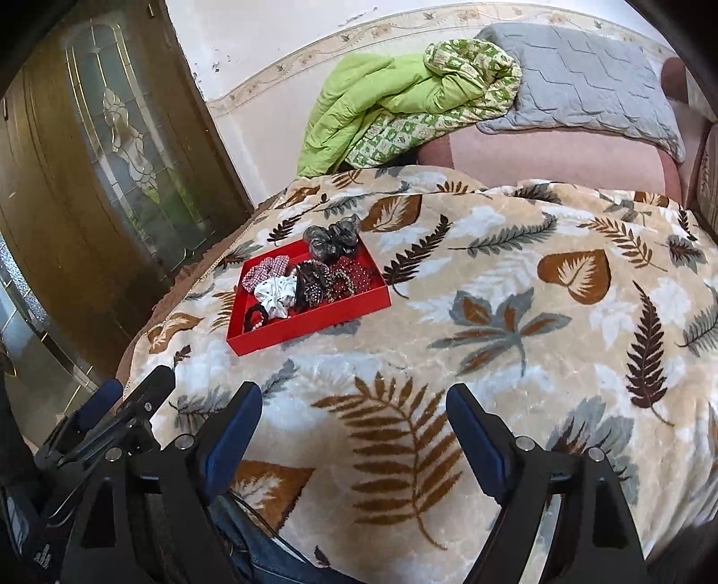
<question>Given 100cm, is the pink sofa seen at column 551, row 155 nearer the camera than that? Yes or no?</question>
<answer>Yes.</answer>
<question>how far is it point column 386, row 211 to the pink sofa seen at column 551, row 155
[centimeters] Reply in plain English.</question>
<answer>Best guess: 43.5cm.</answer>
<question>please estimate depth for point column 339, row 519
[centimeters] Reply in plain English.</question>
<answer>I'd say 19.1cm.</answer>
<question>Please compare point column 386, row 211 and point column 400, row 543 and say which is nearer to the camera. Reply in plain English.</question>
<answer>Point column 400, row 543 is nearer the lens.</answer>
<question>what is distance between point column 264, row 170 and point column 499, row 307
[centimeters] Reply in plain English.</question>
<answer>Just about 122.2cm.</answer>
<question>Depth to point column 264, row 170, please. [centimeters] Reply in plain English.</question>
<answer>The depth is 114.0cm.</answer>
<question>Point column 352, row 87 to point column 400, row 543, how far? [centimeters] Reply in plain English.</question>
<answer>About 93.1cm.</answer>
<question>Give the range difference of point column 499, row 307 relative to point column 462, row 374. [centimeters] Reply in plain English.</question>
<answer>Roughly 5.2cm farther from the camera.</answer>
